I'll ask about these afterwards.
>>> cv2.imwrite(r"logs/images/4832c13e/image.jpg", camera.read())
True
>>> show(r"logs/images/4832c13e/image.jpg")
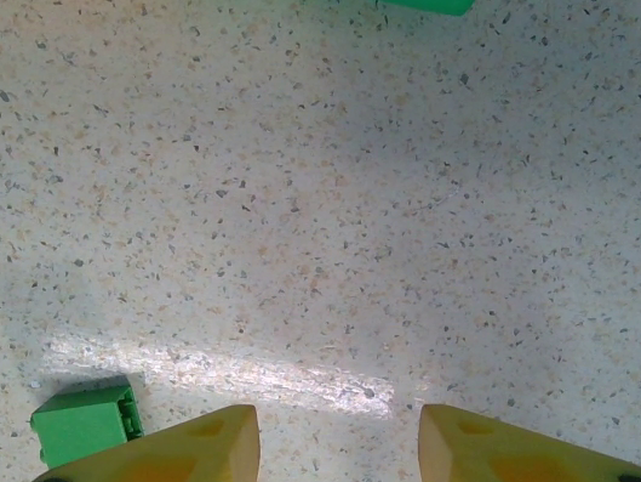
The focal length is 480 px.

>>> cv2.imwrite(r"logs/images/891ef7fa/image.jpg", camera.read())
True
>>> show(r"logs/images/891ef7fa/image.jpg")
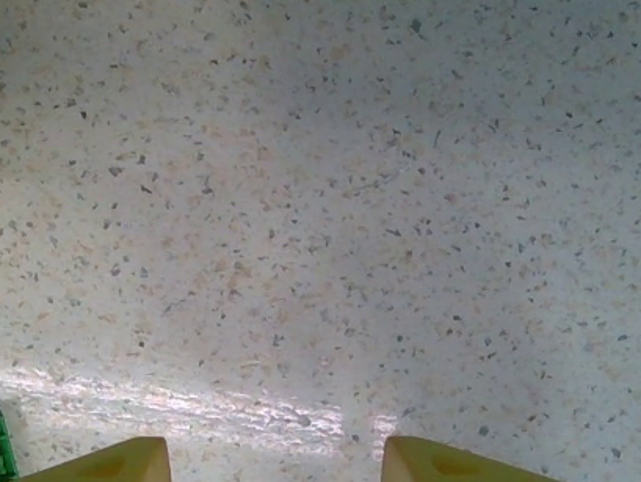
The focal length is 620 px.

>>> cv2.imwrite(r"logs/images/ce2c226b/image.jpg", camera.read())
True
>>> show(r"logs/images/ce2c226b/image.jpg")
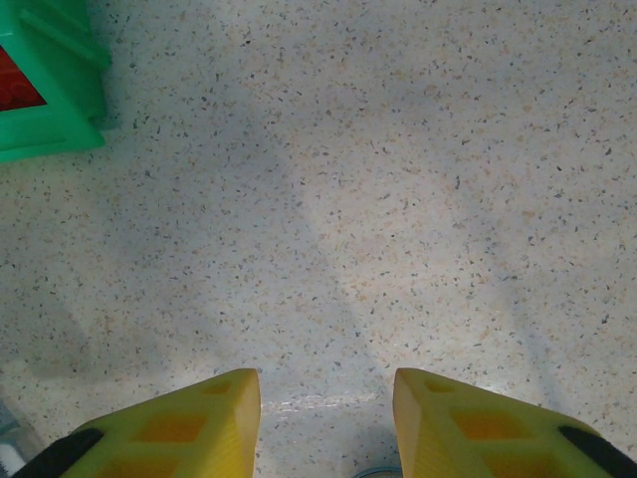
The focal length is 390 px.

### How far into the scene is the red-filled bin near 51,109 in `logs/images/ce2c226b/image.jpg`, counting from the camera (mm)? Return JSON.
{"result_mm": 199}

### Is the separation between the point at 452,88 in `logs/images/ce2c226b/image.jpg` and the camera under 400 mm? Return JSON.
{"result": true}

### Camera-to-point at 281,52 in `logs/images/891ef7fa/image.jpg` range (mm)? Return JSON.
{"result_mm": 201}

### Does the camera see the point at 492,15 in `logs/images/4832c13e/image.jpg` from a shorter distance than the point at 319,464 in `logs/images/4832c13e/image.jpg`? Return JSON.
{"result": true}

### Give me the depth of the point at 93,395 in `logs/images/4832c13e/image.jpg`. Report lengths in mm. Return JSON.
{"result_mm": 212}

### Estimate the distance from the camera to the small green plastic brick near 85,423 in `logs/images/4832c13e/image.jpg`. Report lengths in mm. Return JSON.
{"result_mm": 205}

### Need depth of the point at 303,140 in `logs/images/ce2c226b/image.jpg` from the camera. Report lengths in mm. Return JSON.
{"result_mm": 236}

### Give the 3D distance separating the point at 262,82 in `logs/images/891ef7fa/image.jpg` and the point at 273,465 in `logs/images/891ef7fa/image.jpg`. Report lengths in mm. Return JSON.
{"result_mm": 136}

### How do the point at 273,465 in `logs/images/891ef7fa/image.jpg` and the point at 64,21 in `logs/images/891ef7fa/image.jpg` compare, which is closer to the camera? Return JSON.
{"result": "point at 64,21 in `logs/images/891ef7fa/image.jpg`"}

